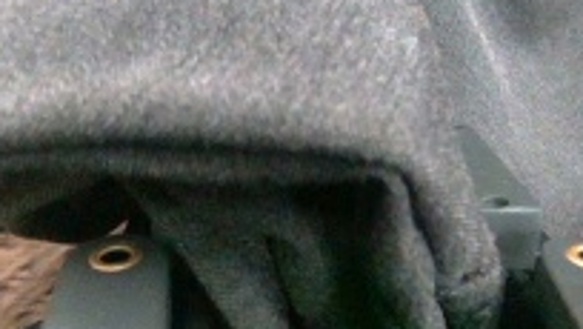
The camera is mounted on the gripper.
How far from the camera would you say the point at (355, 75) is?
Its depth is about 6.7 centimetres.
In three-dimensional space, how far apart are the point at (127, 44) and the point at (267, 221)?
I get 2.6 centimetres.
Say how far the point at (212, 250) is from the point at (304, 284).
It's about 1.2 centimetres.
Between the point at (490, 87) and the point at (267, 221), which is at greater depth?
It's the point at (490, 87).
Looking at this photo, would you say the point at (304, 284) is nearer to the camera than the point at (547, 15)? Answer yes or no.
yes
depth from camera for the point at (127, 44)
Close to 6.6 centimetres.
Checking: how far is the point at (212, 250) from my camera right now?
Its depth is about 7.6 centimetres.
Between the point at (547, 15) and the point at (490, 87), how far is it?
That's roughly 2.6 centimetres.
